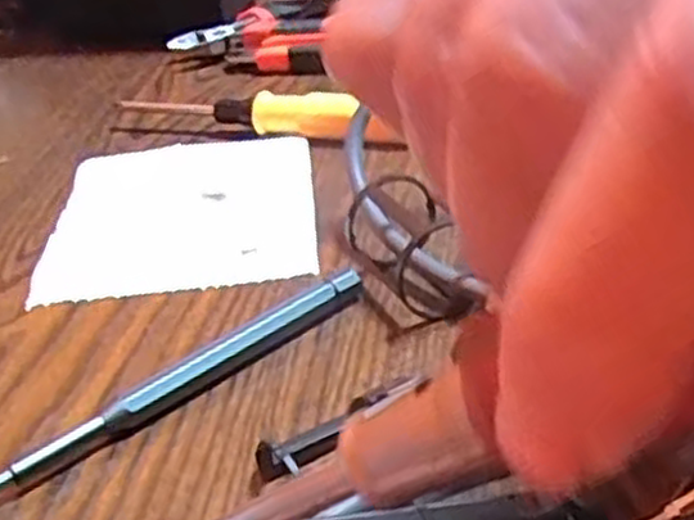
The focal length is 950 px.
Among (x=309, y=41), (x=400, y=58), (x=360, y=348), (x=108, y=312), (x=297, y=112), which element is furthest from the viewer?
(x=309, y=41)

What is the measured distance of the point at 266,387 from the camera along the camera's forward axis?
284 mm

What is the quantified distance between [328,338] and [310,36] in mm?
286

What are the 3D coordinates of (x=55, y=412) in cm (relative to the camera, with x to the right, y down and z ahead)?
(-8.6, 4.5, 28.3)

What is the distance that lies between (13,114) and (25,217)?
13.9 cm

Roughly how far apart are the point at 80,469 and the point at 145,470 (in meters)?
0.019

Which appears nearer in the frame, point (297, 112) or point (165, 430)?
point (165, 430)

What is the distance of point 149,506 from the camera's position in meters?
0.245

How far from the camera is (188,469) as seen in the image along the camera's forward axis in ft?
0.837

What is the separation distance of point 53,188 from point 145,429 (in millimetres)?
192

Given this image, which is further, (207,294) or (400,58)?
(207,294)

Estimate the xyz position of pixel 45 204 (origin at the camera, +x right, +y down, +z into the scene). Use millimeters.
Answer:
(-130, -24, 412)

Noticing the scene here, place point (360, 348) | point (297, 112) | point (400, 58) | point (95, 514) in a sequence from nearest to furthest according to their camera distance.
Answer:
1. point (400, 58)
2. point (95, 514)
3. point (360, 348)
4. point (297, 112)

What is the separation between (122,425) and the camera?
0.269 meters

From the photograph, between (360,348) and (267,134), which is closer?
(360,348)

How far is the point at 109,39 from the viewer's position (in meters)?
0.701

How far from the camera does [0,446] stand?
270 millimetres

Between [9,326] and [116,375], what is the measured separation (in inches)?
2.16

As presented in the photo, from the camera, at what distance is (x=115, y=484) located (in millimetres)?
253

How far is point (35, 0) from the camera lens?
0.668m

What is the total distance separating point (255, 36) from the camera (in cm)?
55.1

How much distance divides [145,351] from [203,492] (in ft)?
0.238

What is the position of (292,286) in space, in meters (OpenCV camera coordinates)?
(-0.019, 0.009, 0.335)
